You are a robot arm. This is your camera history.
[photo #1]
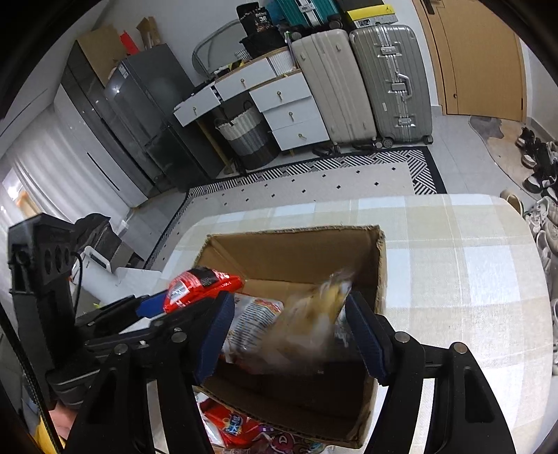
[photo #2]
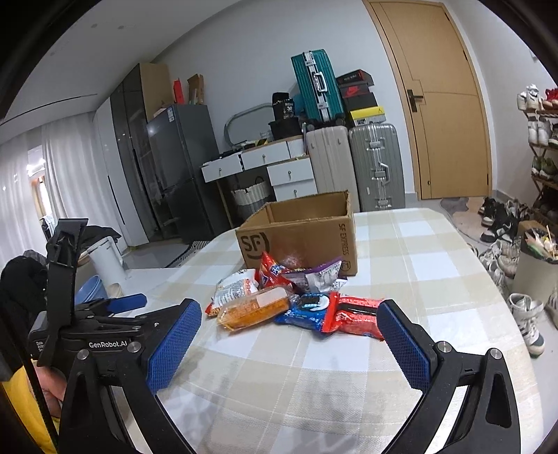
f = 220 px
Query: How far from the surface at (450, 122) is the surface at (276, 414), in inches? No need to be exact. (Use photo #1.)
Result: The direct distance between the surface at (276, 414) and the surface at (450, 122) works out to 71 inches.
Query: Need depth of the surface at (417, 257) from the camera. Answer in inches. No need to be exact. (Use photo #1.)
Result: The surface at (417, 257) appears at a camera distance of 8 inches.
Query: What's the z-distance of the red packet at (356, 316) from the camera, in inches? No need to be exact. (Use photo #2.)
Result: Relative to the camera, the red packet at (356, 316) sits at a depth of 9 inches.
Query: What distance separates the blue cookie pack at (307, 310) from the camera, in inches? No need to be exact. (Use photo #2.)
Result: Seen from the camera, the blue cookie pack at (307, 310) lies at a depth of 10 inches.
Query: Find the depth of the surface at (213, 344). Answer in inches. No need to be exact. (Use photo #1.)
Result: The surface at (213, 344) has a depth from the camera of 3 inches.
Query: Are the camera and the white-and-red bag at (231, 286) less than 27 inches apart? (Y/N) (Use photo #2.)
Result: Y
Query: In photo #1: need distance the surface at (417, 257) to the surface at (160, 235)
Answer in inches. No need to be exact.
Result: A string stretched from the surface at (417, 257) to the surface at (160, 235) would measure 75 inches.
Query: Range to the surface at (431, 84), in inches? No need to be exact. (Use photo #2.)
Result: The camera depth at the surface at (431, 84) is 48 inches.
